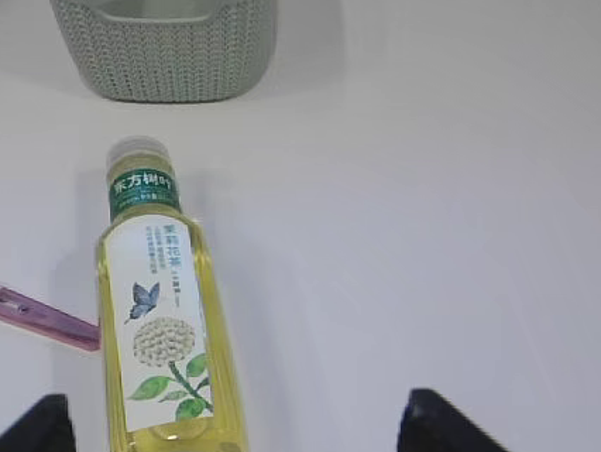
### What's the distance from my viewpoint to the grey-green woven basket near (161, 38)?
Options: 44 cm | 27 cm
44 cm

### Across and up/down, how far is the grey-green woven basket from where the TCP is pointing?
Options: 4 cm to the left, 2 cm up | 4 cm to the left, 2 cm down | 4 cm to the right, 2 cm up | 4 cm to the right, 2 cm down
4 cm to the left, 2 cm up

